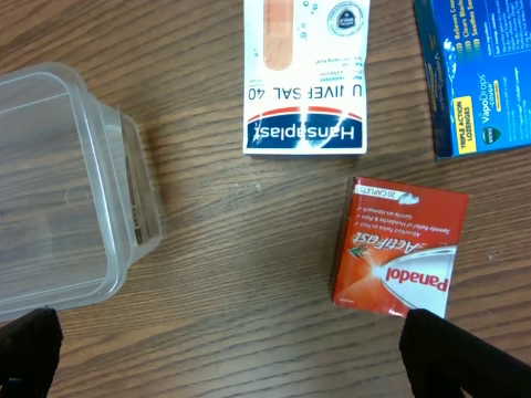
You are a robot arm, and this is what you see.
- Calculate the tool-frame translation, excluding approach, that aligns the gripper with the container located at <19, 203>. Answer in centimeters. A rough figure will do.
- 18 centimetres left, 6 centimetres down
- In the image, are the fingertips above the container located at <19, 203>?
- no
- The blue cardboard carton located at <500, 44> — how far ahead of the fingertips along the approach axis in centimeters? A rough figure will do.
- 16 centimetres
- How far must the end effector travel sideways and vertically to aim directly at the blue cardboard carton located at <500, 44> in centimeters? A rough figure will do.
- 16 centimetres right, 7 centimetres up
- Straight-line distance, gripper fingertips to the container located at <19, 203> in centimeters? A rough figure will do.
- 28 centimetres
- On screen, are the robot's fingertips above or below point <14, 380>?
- above
